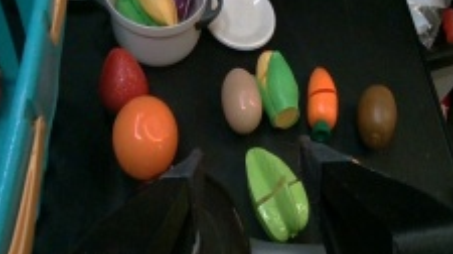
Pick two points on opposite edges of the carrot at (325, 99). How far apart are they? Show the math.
Physical span ≈ 3.5 cm
Edges: (307, 99), (337, 99)
Span in the image = 337 − 307 = 30 px
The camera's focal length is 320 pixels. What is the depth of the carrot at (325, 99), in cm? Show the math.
Depth = focal length × physical span / span in the image = 320 × 3.5 / 30 = 37.3 cm
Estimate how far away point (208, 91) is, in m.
0.38
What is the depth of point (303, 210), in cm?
29.5
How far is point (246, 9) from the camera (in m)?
0.45
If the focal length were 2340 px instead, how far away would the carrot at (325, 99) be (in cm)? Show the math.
Depth = focal length × physical span / span in the image = 2340 × 3.5 / 30 = 273.0 cm
